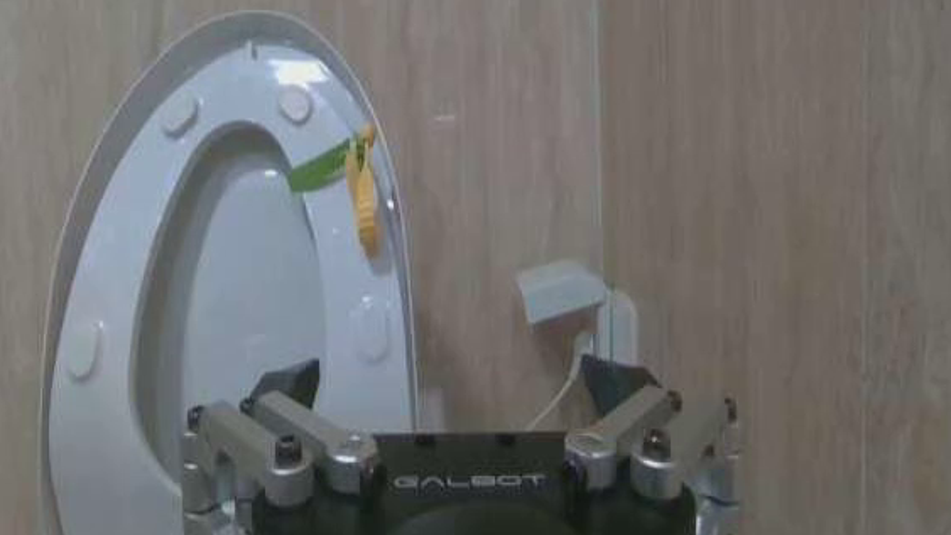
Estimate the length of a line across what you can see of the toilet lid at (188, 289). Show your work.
True size ≈ 38.0 cm
Opposite edges: (49, 300), (406, 273)
Size in the image = √((406 − 49)² + (300 − 273)²) = 358 px
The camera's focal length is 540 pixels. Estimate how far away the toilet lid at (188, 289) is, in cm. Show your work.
Distance from the camera = focal length × true size / size in the image = 540 × 38.0 / 358 = 57.3 cm
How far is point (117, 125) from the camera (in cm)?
61.9
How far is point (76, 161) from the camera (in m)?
0.89
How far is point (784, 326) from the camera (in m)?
0.48
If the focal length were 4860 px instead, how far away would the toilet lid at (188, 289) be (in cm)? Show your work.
Distance from the camera = focal length × true size / size in the image = 4860 × 38.0 / 358 = 515.9 cm
